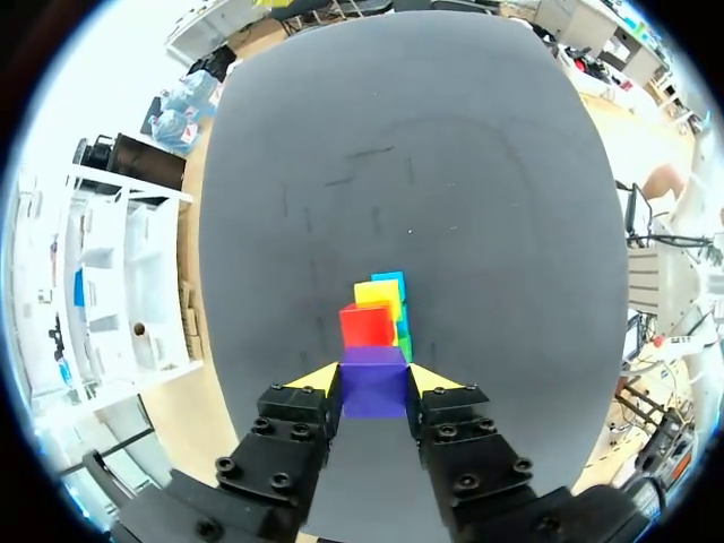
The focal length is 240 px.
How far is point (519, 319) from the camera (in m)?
0.239
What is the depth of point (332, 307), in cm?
27.9
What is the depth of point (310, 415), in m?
0.070
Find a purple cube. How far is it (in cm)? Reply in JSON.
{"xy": [373, 391], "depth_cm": 10.1}
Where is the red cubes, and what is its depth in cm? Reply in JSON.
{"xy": [367, 325], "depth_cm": 15.1}
